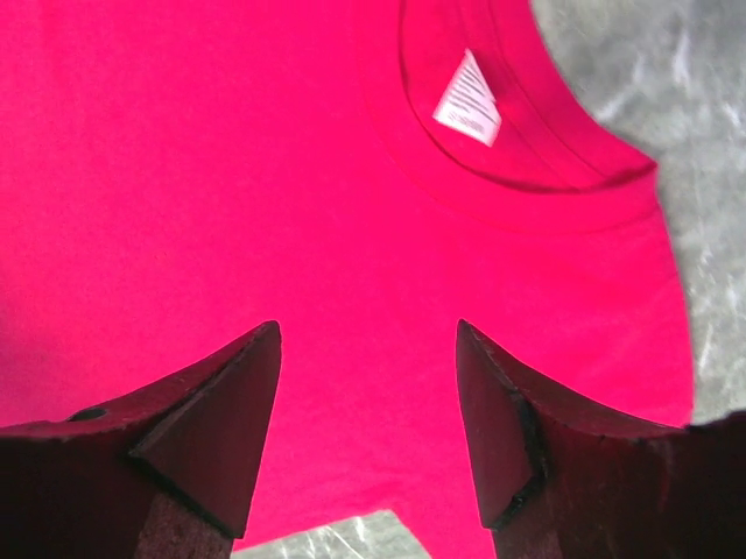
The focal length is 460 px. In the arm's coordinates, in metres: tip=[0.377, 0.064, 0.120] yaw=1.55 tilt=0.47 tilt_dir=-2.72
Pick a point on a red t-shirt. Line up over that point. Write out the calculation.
Red t-shirt: pixel (222, 168)
Where the gripper would land: (417, 225)
Offset right in the image ≈ -0.108 m
Offset up in the image ≈ 0.027 m
Image right, in the arm's axes = (cos(yaw), sin(yaw)) = (cos(1.55), sin(1.55)) = (0.021, 1.000)
Image up, in the arm's axes = (-sin(yaw), cos(yaw)) = (-1.000, 0.021)
Move = offset right · image right + offset up · image up = -0.108 · (0.021, 1.000) + 0.027 · (-1.000, 0.021) = (-0.029, -0.107) m
Goal = tip + move = (0.377, 0.064) + (-0.029, -0.107) = (0.348, -0.043) m
Length of the move = √((-0.029)² + (-0.107)²) = 0.111 m
Lined up to begin with (within 0.02 m)? 0.111 ≥ 0.02, so no
